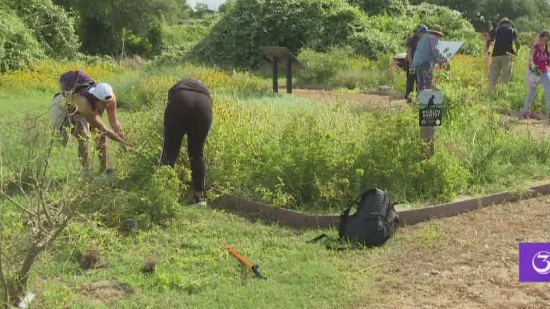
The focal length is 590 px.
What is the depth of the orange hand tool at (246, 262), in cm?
433.2
